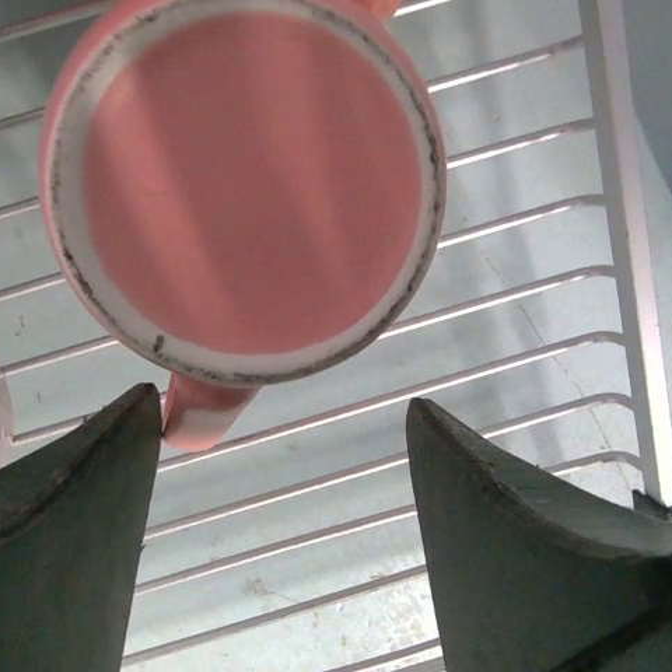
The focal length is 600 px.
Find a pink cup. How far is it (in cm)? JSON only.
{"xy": [247, 266], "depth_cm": 10.7}
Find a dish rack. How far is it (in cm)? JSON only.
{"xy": [283, 587], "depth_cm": 27.4}
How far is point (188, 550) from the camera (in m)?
0.27
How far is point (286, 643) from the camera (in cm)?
28.2
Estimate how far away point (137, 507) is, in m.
0.12
